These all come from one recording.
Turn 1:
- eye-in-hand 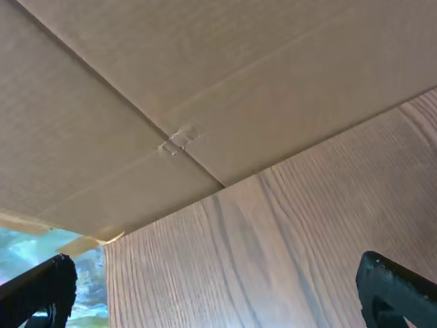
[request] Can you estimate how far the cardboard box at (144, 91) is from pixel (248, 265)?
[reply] About 23.3 centimeters.
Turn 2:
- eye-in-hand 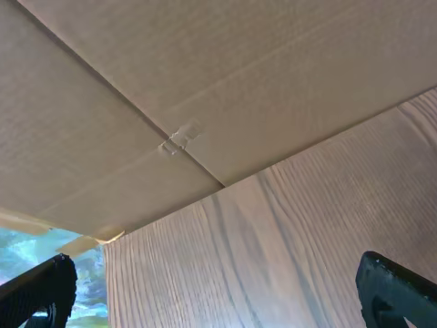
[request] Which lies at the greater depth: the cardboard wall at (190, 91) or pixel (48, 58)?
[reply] It's the cardboard wall at (190, 91).
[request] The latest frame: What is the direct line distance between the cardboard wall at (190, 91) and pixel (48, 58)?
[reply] It's about 10.6 centimeters.
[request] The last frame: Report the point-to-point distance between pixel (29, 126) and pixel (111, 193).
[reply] 13.5 centimeters or so.
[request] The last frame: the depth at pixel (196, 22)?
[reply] Roughly 19.9 centimeters.
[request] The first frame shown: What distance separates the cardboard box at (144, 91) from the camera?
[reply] Around 25.6 centimeters.
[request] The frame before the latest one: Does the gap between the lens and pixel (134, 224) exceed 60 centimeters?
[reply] No.
